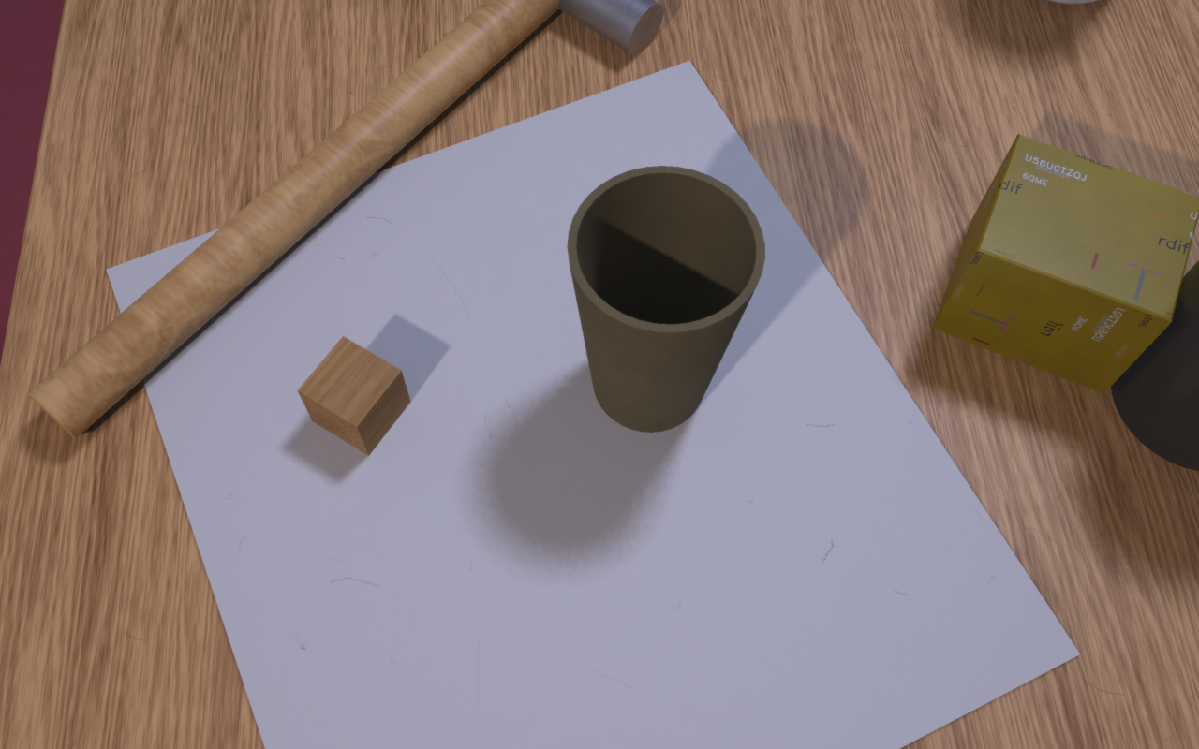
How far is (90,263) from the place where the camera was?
49.3 centimetres

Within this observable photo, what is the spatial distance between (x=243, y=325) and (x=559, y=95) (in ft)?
0.597

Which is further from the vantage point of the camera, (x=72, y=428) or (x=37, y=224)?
(x=37, y=224)

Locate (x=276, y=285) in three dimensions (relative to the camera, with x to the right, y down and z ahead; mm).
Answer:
(-138, -38, 488)

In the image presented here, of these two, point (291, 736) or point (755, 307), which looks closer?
point (291, 736)

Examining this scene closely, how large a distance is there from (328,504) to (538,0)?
25.7 cm

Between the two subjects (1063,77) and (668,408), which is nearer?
(668,408)

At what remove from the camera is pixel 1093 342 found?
44.8cm

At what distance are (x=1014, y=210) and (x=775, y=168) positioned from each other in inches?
4.70

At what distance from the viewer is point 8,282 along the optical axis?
1.337 m

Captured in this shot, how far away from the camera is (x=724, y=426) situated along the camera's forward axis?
462 mm

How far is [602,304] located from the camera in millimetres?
370

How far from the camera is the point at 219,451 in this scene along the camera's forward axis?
0.453 metres

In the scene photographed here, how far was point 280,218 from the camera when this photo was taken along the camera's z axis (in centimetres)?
47.8

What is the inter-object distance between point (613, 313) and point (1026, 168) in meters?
0.191

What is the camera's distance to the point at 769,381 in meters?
0.472

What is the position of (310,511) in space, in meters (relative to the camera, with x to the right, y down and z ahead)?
(-0.112, 0.053, 0.443)
